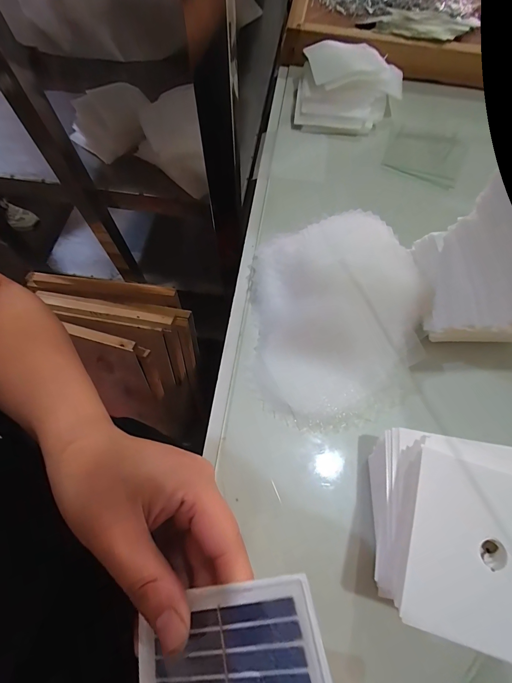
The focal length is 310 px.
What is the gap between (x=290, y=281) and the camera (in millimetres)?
294

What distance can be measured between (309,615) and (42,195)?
670 mm

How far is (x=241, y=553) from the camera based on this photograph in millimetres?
155

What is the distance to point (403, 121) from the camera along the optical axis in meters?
0.44

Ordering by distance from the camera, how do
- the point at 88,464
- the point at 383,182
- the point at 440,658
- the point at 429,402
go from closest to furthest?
the point at 88,464 < the point at 440,658 < the point at 429,402 < the point at 383,182

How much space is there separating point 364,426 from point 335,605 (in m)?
0.14

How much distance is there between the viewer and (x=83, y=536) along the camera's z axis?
0.16m

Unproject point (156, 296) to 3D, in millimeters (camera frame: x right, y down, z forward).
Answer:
(-211, -96, 659)

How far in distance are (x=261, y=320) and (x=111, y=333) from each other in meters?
0.44

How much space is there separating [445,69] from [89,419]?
0.63 m

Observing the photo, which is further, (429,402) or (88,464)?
(429,402)

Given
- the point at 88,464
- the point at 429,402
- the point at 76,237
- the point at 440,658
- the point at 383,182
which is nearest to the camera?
the point at 88,464

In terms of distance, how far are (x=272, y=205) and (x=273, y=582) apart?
0.37 metres

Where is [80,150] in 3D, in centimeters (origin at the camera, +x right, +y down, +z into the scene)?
(-28.6, -31.2, 50.9)

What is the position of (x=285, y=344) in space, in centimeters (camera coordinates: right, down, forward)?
(2.8, 0.2, 29.3)

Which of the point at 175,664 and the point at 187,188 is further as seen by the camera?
the point at 187,188

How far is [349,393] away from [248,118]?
507mm

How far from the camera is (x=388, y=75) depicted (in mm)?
396

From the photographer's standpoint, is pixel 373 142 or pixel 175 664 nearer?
pixel 175 664

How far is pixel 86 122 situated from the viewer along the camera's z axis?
491 millimetres

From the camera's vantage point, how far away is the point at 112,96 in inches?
19.19

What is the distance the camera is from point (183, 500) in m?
0.16

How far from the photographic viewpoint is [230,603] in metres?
0.15
